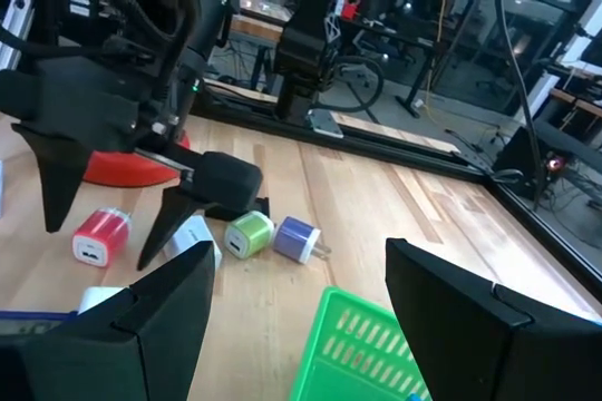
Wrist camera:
<question>how far do I still have to push forward to be even with the green tray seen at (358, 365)
Report lengths in meters.</question>
<answer>0.094</answer>
<question>For the green tray, what's the left/right correction for the gripper? Report lengths in meters.</question>
<answer>0.047 right</answer>
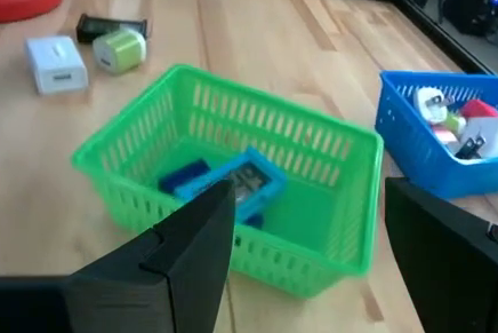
<question>how far do I still have to push forward to be even with the white cube
Report lengths in meters.</question>
<answer>0.192</answer>
<question>For the white cube, what's the left/right correction for the gripper? Report lengths in meters.</question>
<answer>0.186 left</answer>
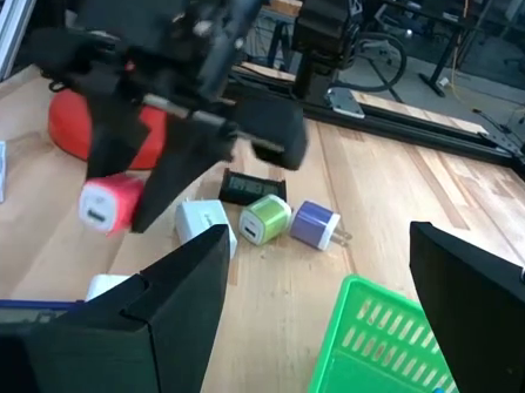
<question>how far do I still have to push forward to be even with the white plug seen at (201, 215)
Report lengths in meters.</question>
<answer>0.169</answer>
<question>For the green tray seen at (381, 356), what's the left/right correction for the gripper? Report lengths in meters.</question>
<answer>0.046 right</answer>
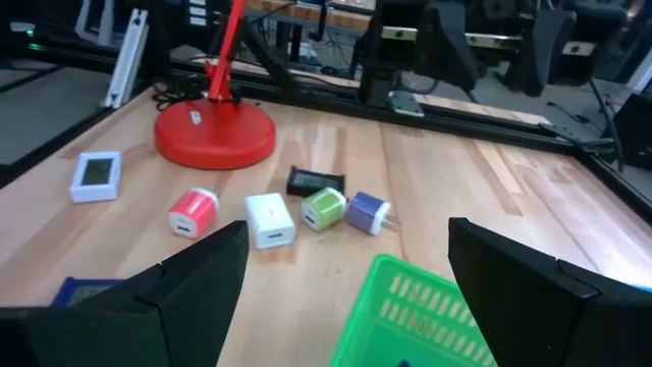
<question>how far do I still have to push forward to be even with the white cube seen at (270, 222)
Report lengths in meters.</question>
<answer>0.162</answer>
<question>For the white cube seen at (270, 222), what's the left/right correction for the gripper? Report lengths in meters.</question>
<answer>0.058 left</answer>
